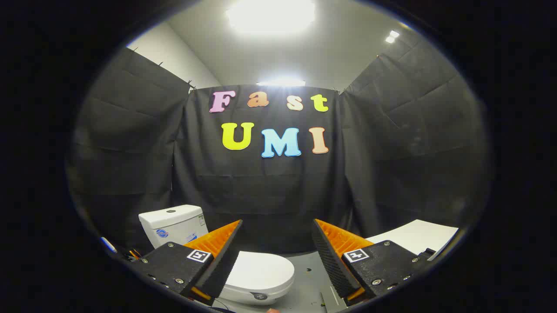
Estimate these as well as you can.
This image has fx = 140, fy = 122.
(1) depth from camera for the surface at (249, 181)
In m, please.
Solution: Approximately 1.20 metres.
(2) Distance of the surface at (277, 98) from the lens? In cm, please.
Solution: Approximately 148 centimetres.
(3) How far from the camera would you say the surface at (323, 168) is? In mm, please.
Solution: Approximately 1253 millimetres.
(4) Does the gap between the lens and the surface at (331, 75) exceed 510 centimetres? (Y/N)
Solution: N.
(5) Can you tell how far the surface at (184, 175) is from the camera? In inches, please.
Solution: Approximately 44 inches.
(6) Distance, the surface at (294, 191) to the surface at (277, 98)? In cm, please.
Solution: Approximately 117 centimetres.
